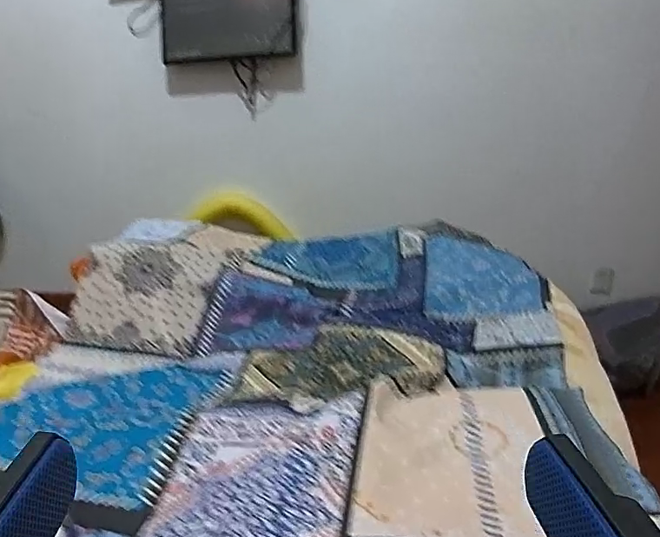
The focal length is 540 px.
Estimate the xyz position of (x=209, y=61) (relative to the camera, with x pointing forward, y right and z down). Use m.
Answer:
(1.460, -0.343, -0.608)

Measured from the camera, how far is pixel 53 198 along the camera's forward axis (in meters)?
1.663

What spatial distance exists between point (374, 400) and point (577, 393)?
23.9cm

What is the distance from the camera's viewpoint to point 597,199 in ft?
5.319

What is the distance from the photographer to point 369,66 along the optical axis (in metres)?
1.509

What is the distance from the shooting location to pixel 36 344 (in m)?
1.054

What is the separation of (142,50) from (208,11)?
26.5cm

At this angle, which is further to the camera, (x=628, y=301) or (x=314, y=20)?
(x=628, y=301)

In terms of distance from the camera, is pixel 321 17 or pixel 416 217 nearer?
pixel 321 17

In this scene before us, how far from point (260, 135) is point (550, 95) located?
0.911 metres

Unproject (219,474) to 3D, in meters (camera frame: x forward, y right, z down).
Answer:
(0.417, -0.091, 0.171)

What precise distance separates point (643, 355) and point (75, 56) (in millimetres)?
2015

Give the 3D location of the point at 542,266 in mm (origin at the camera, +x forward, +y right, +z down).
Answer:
(1710, 715, -12)

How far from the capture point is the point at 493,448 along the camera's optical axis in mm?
430

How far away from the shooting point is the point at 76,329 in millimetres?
759

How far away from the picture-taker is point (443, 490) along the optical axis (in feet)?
1.240

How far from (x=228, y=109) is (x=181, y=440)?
1.293 metres

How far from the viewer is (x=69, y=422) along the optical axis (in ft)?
1.538

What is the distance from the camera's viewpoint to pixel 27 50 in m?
1.489

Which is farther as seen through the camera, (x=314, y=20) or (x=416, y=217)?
(x=416, y=217)

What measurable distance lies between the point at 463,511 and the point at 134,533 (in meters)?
0.247
